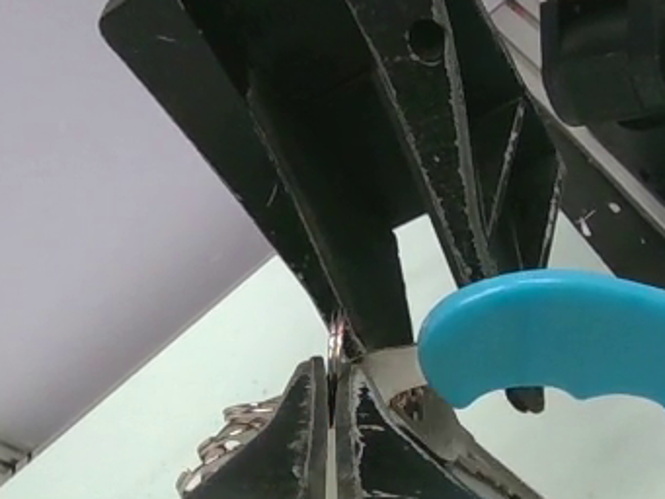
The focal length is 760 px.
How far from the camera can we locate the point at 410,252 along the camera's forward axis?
627mm

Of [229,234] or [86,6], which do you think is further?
[229,234]

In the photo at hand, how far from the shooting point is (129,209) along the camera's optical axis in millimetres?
782

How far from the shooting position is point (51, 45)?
2.207 ft

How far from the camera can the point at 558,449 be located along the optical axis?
0.443m

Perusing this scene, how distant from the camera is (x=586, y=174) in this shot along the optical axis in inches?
22.00

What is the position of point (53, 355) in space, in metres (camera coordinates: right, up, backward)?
(-0.319, -0.122, -0.867)

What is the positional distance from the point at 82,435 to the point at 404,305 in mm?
692

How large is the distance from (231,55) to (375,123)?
0.136ft

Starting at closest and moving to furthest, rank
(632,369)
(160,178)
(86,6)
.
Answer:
1. (632,369)
2. (86,6)
3. (160,178)

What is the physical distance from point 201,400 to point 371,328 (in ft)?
1.815

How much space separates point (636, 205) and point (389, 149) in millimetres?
361

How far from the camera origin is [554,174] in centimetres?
21.0

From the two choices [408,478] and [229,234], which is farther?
[229,234]

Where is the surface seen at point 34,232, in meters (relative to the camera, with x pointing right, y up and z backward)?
(-0.302, 0.016, -0.774)

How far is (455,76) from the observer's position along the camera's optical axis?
16.6 centimetres

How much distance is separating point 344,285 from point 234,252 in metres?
0.667

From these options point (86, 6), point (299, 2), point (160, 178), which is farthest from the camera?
point (160, 178)

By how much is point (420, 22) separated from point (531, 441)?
0.352 metres

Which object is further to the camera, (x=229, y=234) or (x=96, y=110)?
(x=229, y=234)

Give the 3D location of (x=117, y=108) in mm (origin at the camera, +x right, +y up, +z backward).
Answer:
(-200, 131, -718)

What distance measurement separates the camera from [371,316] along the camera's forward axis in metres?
0.180

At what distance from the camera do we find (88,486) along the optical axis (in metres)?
0.744
